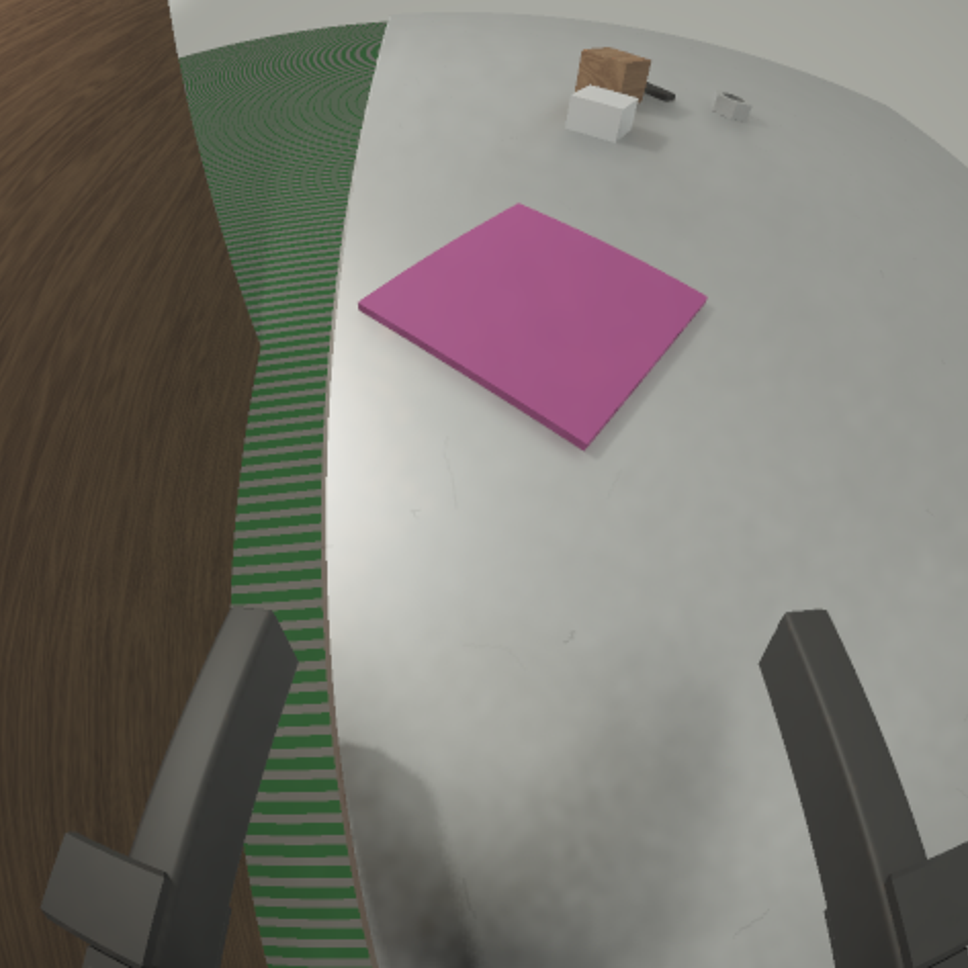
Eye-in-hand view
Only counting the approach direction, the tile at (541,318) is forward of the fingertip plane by 11.6 cm.
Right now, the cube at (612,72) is 38.8 cm from the gripper tips.
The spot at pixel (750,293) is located 18.6 cm from the end effector's fingertips.
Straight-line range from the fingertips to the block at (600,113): 31.0 cm.
